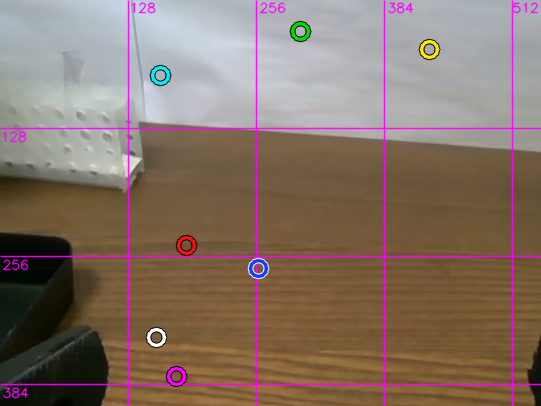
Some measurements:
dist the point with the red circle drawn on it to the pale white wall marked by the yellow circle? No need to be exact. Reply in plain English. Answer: It comes to 40 centimetres.
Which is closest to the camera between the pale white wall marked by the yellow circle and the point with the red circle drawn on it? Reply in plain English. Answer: Should be the point with the red circle drawn on it.
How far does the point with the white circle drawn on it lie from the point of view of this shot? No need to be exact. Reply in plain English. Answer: Estimated at 32 centimetres.
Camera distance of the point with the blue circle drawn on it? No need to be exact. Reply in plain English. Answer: Approximately 38 centimetres.
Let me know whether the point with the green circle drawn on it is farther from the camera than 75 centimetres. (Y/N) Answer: N
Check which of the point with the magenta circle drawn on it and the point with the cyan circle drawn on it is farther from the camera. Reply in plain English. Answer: The more distant is the point with the cyan circle drawn on it.
